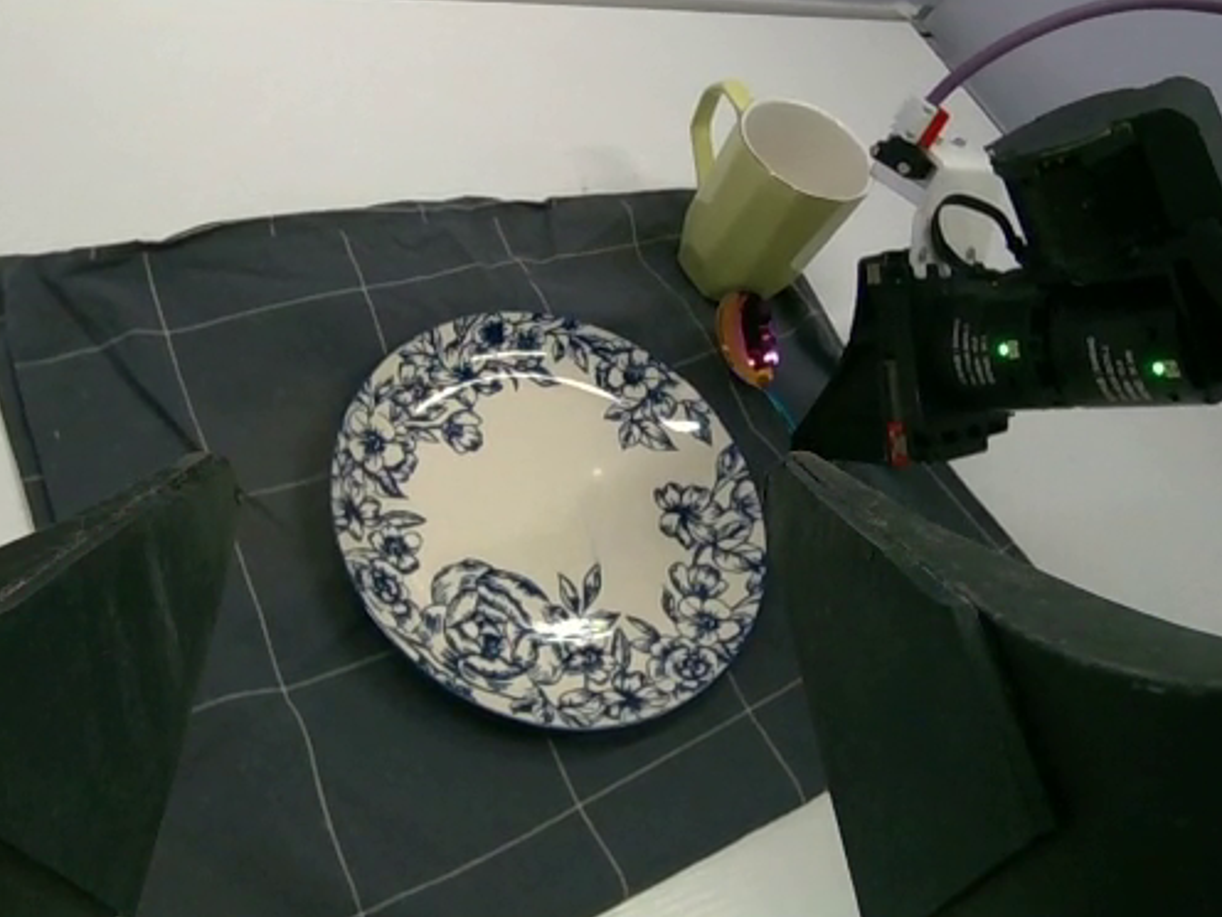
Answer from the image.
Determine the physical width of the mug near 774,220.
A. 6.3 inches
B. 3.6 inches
B
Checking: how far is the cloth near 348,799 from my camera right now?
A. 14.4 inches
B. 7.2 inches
A
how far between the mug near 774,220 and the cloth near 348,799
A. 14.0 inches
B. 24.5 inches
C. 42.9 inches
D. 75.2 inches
A
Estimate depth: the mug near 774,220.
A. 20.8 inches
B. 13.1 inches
A
